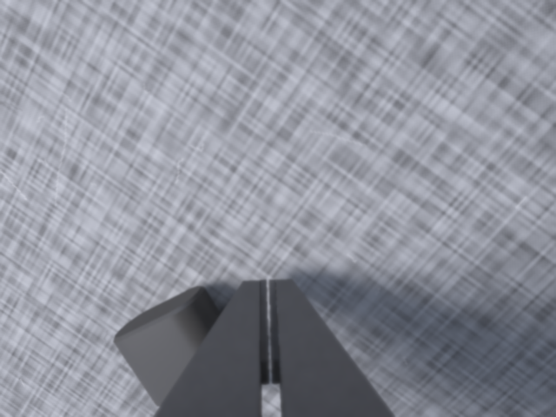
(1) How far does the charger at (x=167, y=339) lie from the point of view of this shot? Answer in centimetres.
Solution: 13.6cm
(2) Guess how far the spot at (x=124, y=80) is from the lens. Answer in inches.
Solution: 5.5in
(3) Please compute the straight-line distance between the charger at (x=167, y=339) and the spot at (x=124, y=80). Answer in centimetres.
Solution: 9.1cm
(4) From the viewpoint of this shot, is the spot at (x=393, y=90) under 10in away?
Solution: Yes
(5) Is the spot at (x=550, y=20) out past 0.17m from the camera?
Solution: No
